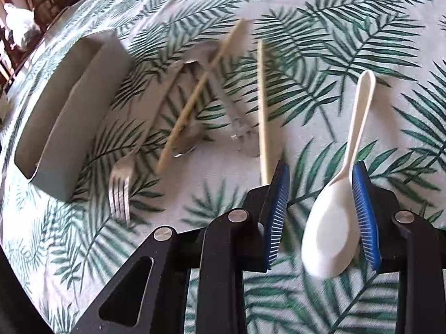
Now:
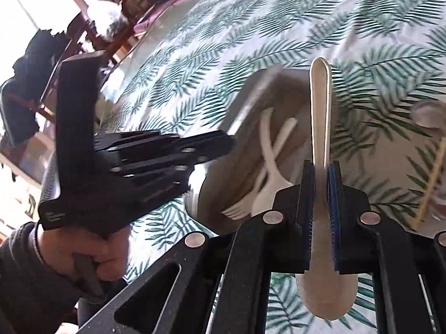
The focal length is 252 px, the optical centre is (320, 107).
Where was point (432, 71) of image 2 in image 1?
[224, 15]
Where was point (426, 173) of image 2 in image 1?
[179, 111]
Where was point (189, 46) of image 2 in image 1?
[65, 39]
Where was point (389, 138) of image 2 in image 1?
[158, 82]
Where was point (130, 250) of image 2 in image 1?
out of view
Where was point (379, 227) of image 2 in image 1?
on the gripper
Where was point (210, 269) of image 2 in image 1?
on the gripper
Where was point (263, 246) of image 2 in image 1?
on the gripper
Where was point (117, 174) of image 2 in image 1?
out of view
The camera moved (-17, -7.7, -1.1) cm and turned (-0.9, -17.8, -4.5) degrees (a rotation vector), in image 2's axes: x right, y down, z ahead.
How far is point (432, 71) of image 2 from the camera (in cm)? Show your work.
In image 1: (224, 15)
Lens distortion: too large to triangulate
Estimated depth ≈ 31.5 cm
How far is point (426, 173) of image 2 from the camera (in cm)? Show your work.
In image 1: (179, 111)
Lens distortion: too large to triangulate
Estimated depth ≈ 24.0 cm
